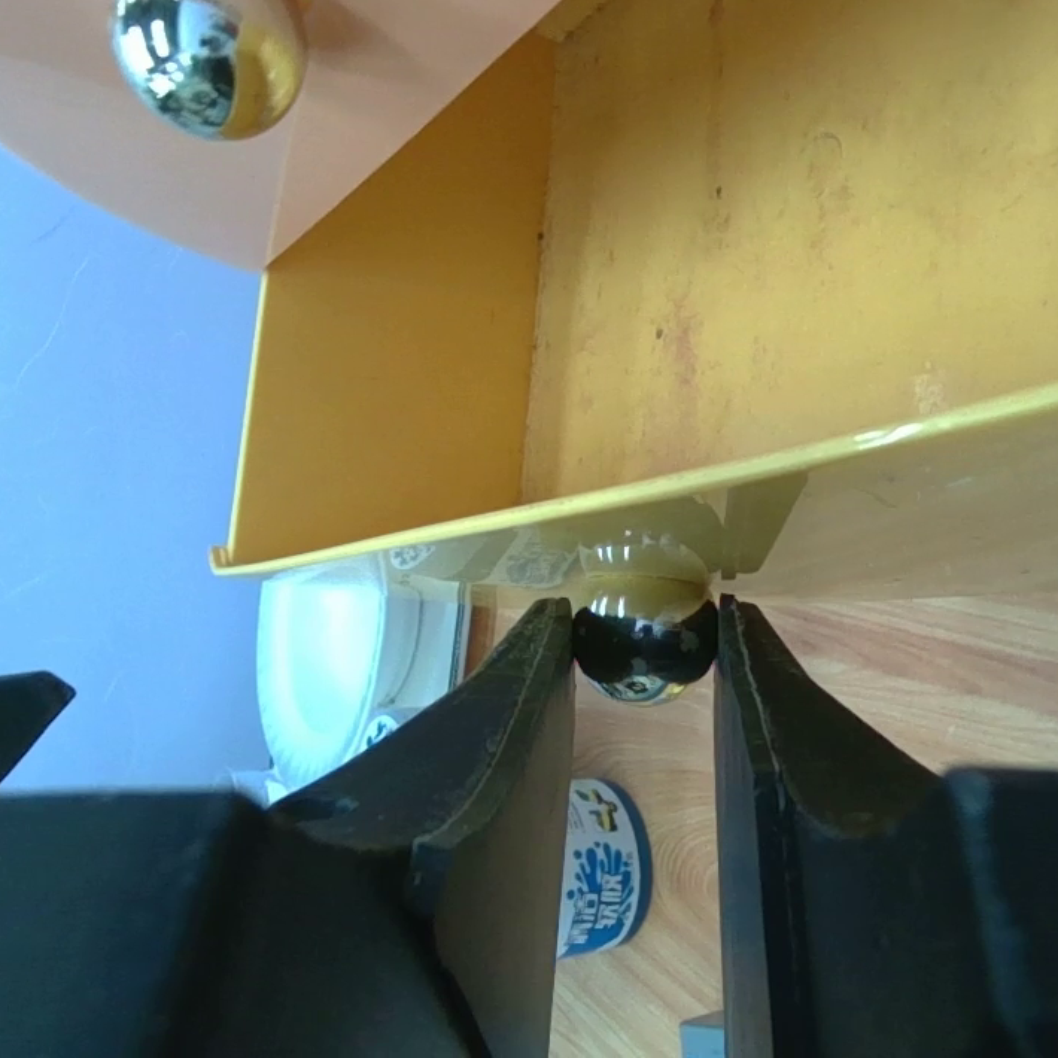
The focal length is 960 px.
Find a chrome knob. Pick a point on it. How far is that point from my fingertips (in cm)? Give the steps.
Where the fingertips would meet: at (635, 629), depth ≈ 14.9 cm
Chrome knob: at (210, 39), depth ≈ 11.5 cm
Ahead = object depth − fingertip depth = 11.5 − 14.9 = -3.4 cm
Right of the fingertips ≈ -5.1 cm
Down from the fingertips ≈ -7.5 cm
Total distance = √(ahead² + right² + down²) = √((-3.4)² + (-5.1)² + (-7.5)²) = 9.7 cm
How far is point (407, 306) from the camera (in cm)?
23.7
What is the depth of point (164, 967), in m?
0.033
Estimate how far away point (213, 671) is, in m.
0.695
